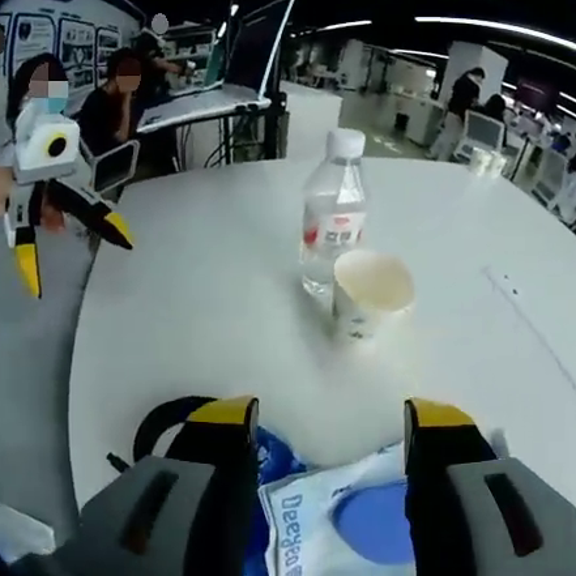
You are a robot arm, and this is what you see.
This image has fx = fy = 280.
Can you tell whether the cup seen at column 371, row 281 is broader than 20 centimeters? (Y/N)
N

